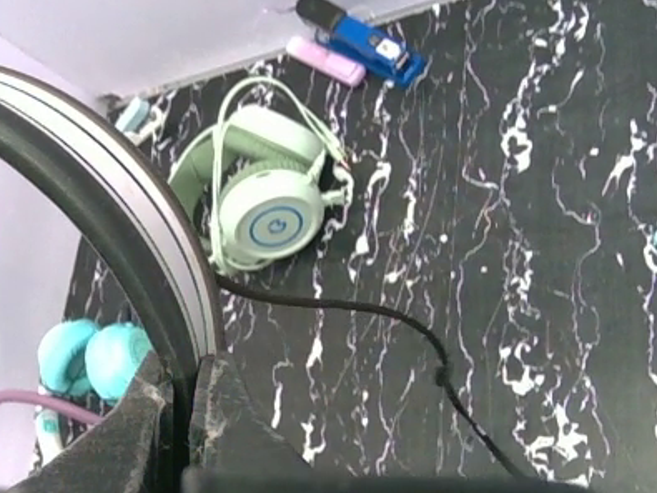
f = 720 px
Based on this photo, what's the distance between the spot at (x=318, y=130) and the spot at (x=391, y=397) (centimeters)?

29.3 centimeters

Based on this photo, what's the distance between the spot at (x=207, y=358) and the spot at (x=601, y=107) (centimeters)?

56.7 centimeters

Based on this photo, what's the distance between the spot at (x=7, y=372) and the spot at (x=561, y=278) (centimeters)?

63.6 centimeters

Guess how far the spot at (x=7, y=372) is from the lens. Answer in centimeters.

83.6 centimeters

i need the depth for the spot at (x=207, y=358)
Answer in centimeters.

13.2 centimeters

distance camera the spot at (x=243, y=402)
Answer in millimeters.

111 millimeters

